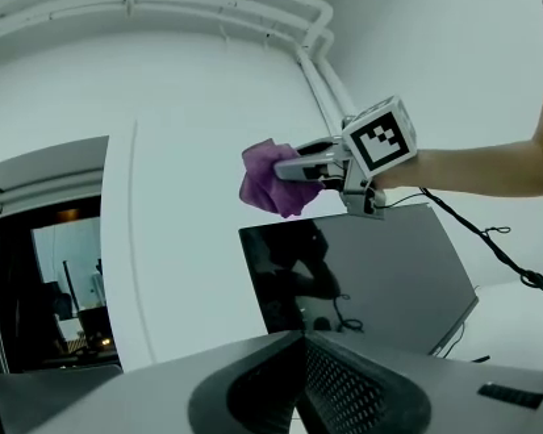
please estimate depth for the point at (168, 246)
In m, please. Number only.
0.627

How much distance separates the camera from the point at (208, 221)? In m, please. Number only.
0.700

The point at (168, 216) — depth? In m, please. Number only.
0.664

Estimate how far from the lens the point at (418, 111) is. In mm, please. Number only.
862

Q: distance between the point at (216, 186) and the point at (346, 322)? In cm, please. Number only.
65.2

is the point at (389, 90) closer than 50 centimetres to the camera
No

